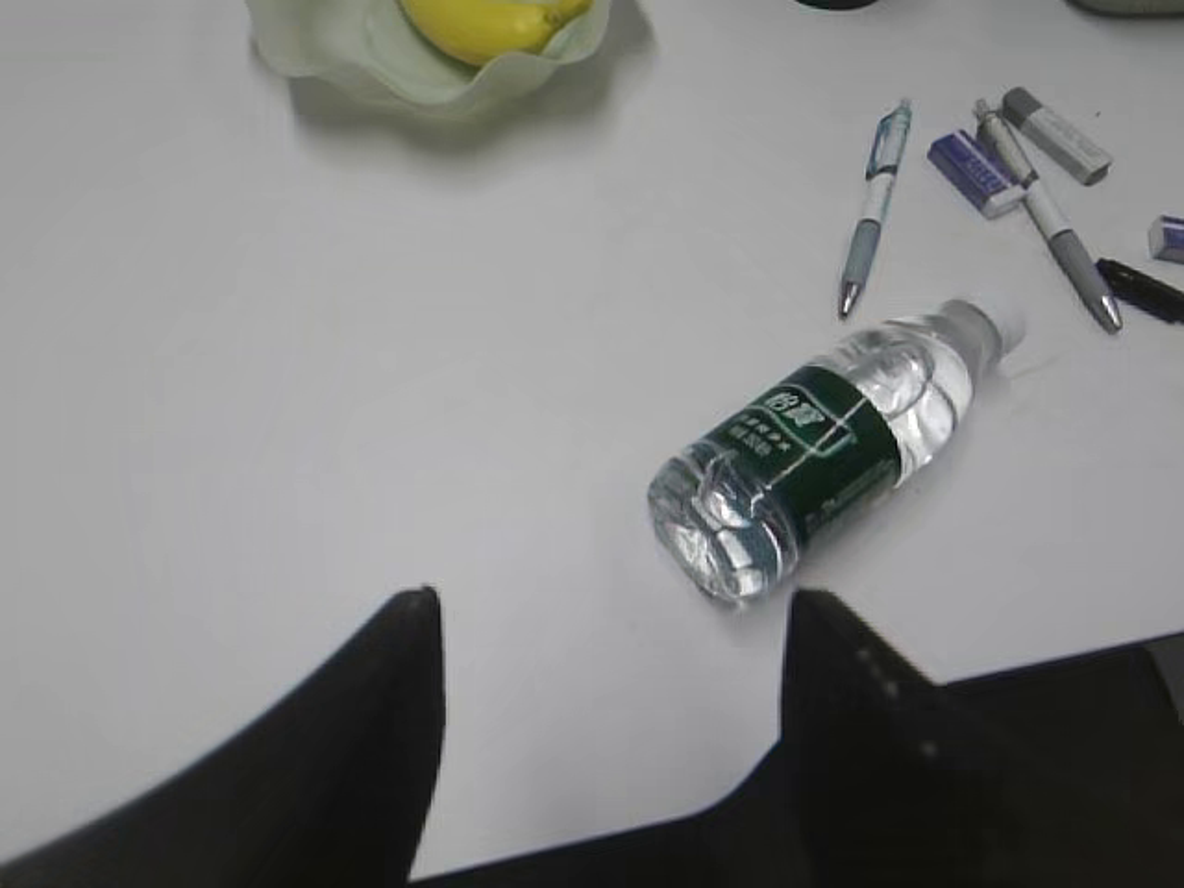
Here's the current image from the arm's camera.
The bottle near (837, 435) is roughly 5.5 cm across.
Width-wise, the small blue-and-white rectangular eraser near (964, 161) comes in at 2.3 cm.
